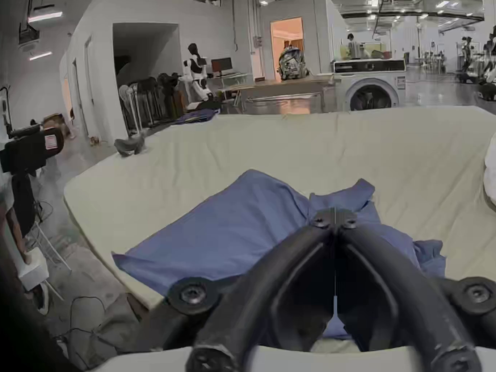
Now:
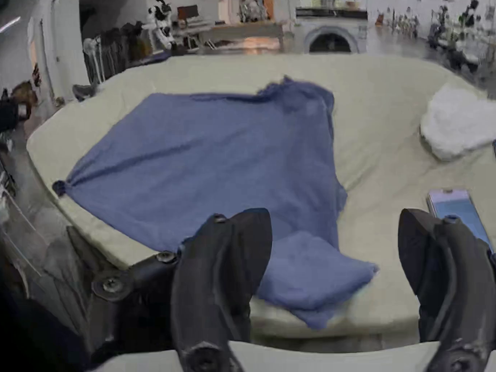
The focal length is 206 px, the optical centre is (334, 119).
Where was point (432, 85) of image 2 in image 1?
[482, 137]
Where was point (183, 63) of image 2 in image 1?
[230, 125]
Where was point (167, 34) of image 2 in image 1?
[204, 86]
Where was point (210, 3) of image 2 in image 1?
[243, 55]
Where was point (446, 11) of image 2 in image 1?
[470, 41]
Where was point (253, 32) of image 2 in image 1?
[295, 90]
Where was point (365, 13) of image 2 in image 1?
[400, 62]
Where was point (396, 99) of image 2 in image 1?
[456, 160]
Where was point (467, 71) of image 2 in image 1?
out of view
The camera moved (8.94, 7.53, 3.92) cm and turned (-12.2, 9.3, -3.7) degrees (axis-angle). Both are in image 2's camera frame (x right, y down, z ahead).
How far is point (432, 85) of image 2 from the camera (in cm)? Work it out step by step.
Match in image 1: (482, 137)
Lens distortion: too large to triangulate
Estimated depth ~ 70.2 cm
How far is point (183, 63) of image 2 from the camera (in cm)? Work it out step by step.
Match in image 1: (230, 125)
Lens distortion: too large to triangulate
Estimated depth ~ 89.7 cm
